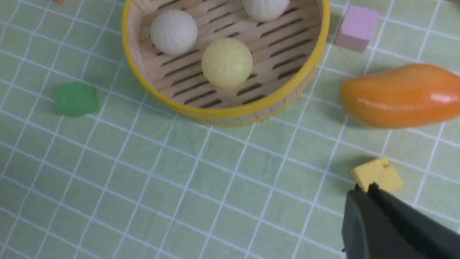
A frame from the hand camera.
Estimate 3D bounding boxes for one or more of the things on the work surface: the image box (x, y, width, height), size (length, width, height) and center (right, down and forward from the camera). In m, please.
1. pink block: [336, 5, 44, 48], [0.040, 0.035, 0.032], [0.141, -0.109, 0.364] m
2. green block: [54, 82, 45, 35], [0.041, 0.036, 0.034], [-0.188, -0.035, 0.414] m

